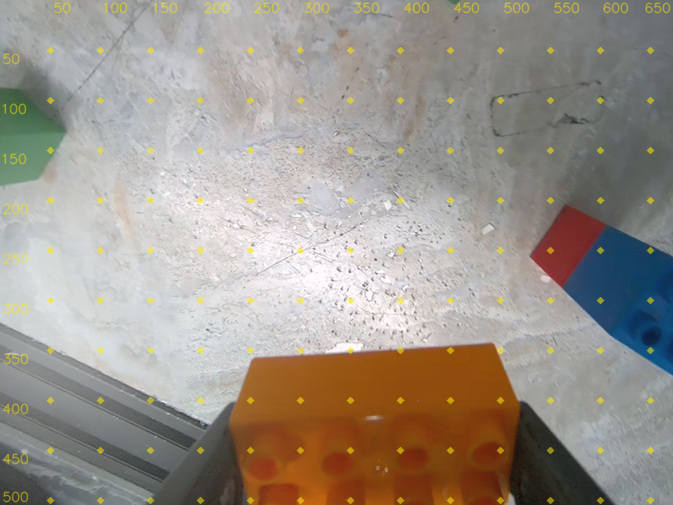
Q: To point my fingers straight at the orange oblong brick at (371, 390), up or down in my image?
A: Up.
